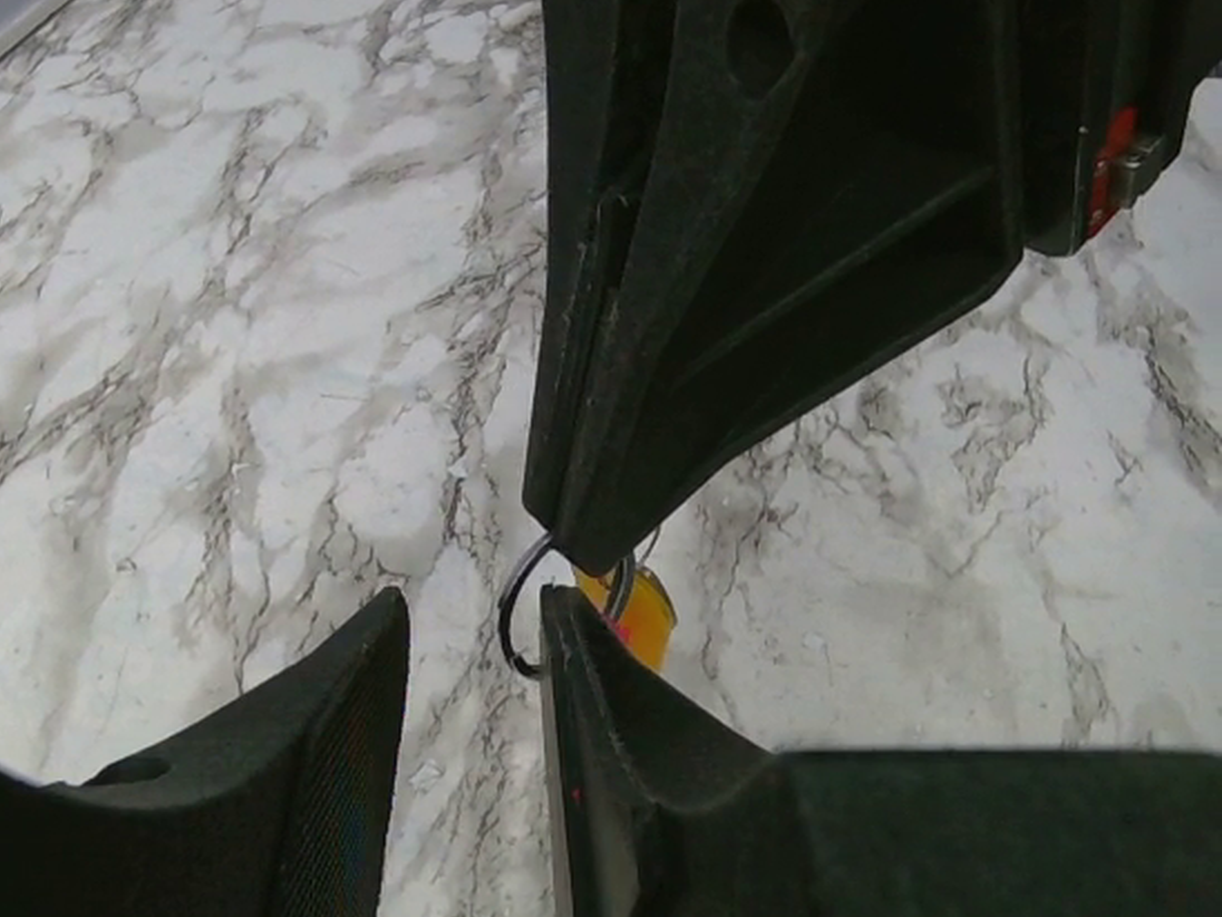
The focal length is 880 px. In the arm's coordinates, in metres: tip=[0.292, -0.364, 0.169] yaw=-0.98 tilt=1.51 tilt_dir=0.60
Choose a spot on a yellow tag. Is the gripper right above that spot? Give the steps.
Yellow tag: at (650, 619)
Where the gripper would land: (523, 847)
Offset right in the picture ≈ 0.030 m
Offset up in the picture ≈ 0.004 m
Picture right, in the arm's axes = (cos(yaw), sin(yaw)) = (cos(-0.98), sin(-0.98)) = (0.557, -0.830)
Picture up, in the arm's axes = (-sin(yaw), cos(yaw)) = (0.830, 0.557)
Move = offset right × picture right + offset up × picture up = 0.030 × (0.557, -0.830) + 0.004 × (0.830, 0.557) = (0.020, -0.023) m
Target = tip + move = (0.292, -0.364) + (0.020, -0.023) = (0.312, -0.387) m
Distance to move = √(0.020² + (-0.023)²) = 0.030 m
Lined up (within 0.02 m)? 0.030 ≥ 0.02, so no
